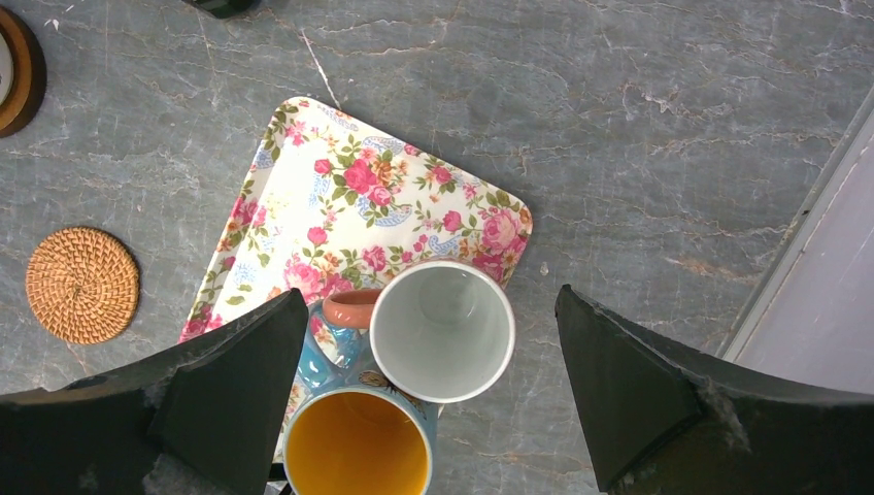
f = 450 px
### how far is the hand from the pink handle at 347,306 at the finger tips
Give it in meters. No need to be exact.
About 0.13 meters.

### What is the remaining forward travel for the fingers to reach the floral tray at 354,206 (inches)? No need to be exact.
About 6 inches.

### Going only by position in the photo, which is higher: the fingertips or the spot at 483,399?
The fingertips.

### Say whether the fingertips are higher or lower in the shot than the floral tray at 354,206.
Lower.

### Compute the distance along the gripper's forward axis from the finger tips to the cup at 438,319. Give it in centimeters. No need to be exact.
About 9 centimeters.

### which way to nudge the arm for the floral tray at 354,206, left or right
Left.

